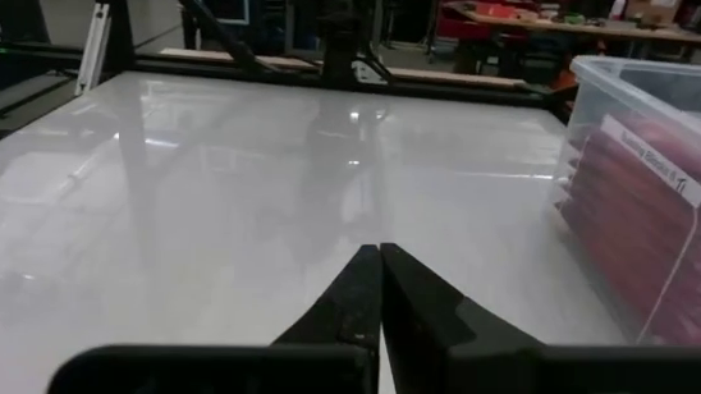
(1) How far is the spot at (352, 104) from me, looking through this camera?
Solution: 0.615 m.
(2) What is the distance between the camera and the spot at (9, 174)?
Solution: 0.368 m.
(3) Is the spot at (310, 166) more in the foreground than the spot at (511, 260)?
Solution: No.
